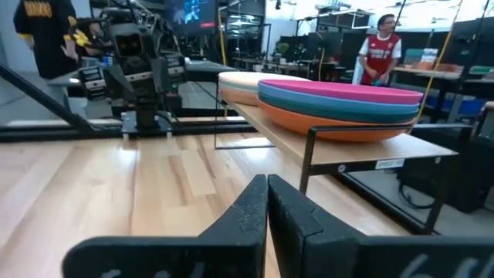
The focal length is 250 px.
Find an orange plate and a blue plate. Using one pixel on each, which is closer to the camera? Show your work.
Orange plate: at (296, 122), depth ≈ 27.7 cm
Blue plate: at (347, 105), depth ≈ 24.5 cm
Depths: 24.5 < 27.7
Closer: blue plate
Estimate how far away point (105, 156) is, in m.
0.54
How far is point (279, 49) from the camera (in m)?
4.33
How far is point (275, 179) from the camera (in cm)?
9.9
